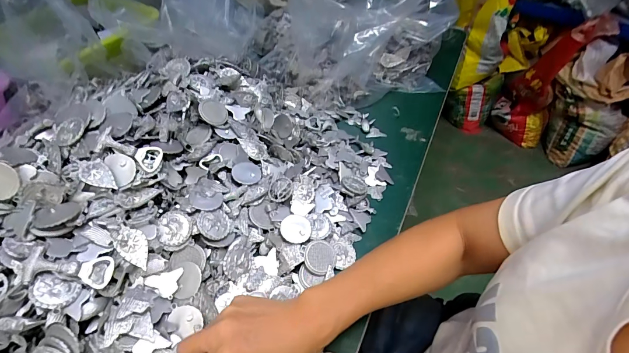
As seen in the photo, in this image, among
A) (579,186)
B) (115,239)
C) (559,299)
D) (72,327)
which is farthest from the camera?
(115,239)

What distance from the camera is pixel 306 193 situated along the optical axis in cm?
43.5

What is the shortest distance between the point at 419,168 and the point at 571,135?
60.78 inches

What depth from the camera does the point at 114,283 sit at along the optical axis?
329 millimetres

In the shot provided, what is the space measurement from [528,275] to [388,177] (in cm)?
26.9

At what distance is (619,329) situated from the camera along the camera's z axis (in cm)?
17.6

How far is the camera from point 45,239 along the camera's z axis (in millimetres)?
316

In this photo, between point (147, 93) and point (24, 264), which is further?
point (147, 93)

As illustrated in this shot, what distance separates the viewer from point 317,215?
0.43 metres

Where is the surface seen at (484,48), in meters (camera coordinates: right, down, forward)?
(0.799, -0.605, 1.560)

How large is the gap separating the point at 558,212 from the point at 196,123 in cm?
43.7

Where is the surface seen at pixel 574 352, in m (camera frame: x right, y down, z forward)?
(0.154, 0.104, 0.197)

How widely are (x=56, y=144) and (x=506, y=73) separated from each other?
1937mm

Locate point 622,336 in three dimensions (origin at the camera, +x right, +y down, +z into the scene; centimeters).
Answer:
(16.1, 8.4, 17.3)

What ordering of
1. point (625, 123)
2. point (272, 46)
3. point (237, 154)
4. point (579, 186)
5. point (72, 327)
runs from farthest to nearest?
point (625, 123) > point (272, 46) > point (237, 154) > point (72, 327) > point (579, 186)

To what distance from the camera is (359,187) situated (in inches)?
18.47

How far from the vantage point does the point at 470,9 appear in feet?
4.94

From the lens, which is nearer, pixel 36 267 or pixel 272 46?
pixel 36 267

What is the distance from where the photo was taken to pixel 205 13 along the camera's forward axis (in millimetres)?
693

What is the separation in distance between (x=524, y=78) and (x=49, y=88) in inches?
69.74

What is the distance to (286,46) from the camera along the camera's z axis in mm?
675

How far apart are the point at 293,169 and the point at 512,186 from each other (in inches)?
57.65

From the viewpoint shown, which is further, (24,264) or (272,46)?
(272,46)
